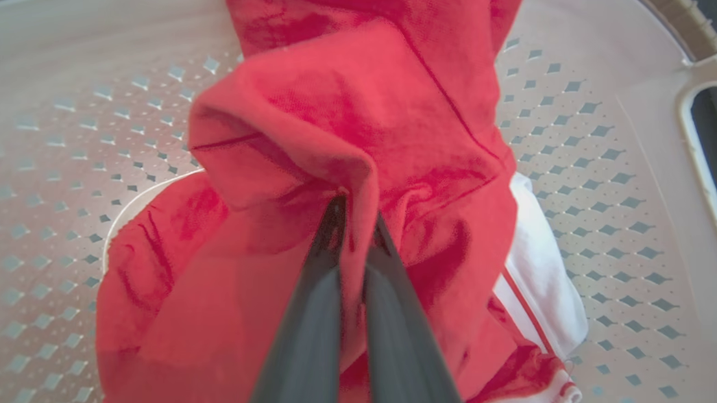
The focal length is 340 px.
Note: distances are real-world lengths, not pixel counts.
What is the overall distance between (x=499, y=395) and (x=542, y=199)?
0.109 m

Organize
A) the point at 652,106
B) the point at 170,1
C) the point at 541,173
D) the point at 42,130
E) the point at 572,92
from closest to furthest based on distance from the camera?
the point at 170,1 → the point at 42,130 → the point at 652,106 → the point at 572,92 → the point at 541,173

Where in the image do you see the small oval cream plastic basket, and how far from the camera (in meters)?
(608, 151), 0.156 meters

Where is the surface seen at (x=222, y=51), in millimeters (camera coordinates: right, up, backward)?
(-48, 54, -116)

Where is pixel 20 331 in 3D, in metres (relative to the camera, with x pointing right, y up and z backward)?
(-0.134, -0.052, -0.129)

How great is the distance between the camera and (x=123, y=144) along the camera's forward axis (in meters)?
0.144

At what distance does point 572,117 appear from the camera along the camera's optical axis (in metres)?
0.161

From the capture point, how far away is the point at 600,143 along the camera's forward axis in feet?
0.515

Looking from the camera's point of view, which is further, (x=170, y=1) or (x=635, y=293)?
(x=635, y=293)

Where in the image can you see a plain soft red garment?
(347, 103)

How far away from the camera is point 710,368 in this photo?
13.3 cm

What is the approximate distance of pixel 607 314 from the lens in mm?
174

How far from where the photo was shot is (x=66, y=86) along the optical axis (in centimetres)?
10.3

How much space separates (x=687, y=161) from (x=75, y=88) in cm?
23.0

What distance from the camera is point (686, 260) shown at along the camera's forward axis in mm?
139

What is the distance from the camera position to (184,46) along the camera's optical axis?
0.108m

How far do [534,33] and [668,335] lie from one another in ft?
0.496

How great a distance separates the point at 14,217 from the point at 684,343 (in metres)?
0.283

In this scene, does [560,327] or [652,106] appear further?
[560,327]
